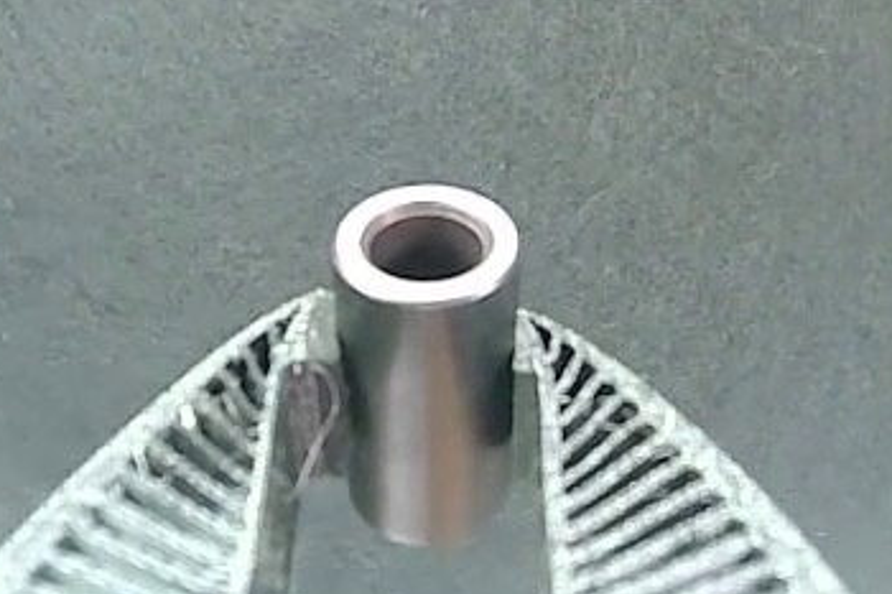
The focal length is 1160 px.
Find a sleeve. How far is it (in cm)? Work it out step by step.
Position in the image: (424, 404)
Edge pixels: (425, 184), (425, 544)
Apparent size = 544 − 184 = 360 px
Physical size ≈ 4.1 cm
Distance from the camera = focal length × physical size ÷ apparent size = 1160 × 4.1 ÷ 360 = 13.2 cm
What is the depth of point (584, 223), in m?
0.301
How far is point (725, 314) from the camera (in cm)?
30.1
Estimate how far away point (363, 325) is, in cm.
11.9
